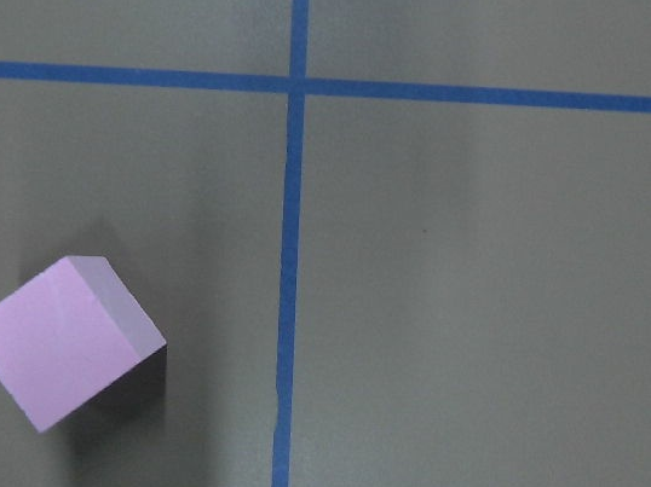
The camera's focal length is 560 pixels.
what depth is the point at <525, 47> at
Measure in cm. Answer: 34.7 centimeters
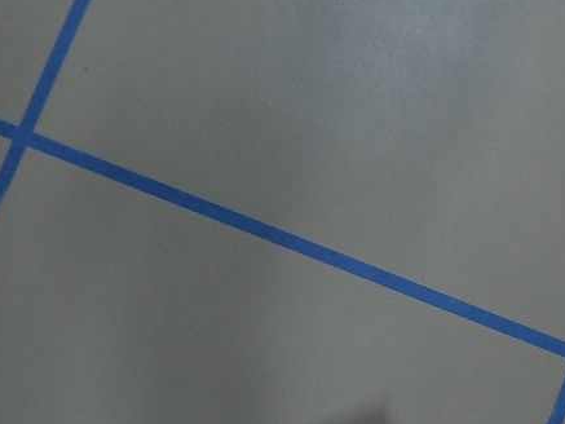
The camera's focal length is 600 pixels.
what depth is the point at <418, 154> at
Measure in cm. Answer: 39.8 centimeters
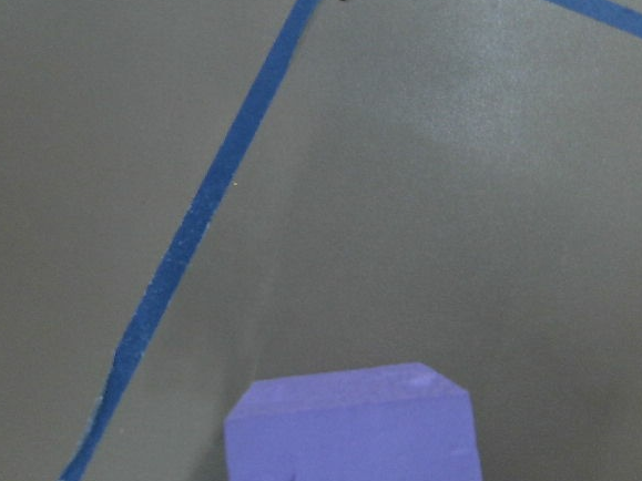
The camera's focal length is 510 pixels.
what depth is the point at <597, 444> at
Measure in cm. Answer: 18.9 centimeters
